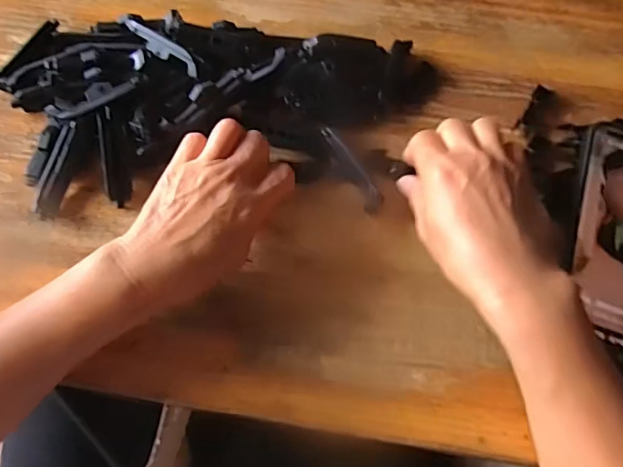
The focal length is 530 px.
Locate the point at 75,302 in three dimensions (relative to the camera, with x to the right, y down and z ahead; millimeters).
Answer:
(-125, 36, 269)

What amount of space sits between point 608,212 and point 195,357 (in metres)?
0.288

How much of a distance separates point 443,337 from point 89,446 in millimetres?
264

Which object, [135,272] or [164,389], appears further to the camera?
[164,389]

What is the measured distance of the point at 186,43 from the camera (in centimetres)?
38.9

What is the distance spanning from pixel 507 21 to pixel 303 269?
0.307 meters

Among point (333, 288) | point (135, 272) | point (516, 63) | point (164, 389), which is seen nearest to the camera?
point (135, 272)

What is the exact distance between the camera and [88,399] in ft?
1.262

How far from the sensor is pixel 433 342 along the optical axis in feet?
1.155

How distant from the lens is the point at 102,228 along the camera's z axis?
343 millimetres

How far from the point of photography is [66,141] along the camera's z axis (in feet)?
1.128

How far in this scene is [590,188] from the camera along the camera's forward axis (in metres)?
0.378

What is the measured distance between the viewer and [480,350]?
0.351 metres

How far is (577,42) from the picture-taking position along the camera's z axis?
0.480 m

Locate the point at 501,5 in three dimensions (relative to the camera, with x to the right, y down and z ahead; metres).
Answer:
(0.173, -0.212, 0.485)

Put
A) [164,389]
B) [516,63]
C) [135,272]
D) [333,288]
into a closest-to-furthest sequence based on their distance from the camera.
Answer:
1. [135,272]
2. [164,389]
3. [333,288]
4. [516,63]

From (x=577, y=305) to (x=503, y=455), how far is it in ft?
0.319

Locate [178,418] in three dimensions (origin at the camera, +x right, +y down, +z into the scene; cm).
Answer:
(-10.1, 13.5, 40.0)

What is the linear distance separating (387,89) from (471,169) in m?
0.124

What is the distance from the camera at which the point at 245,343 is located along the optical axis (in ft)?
1.089

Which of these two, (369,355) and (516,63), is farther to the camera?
(516,63)

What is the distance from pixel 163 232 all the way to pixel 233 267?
2.17 inches

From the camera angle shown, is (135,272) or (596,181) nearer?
(135,272)
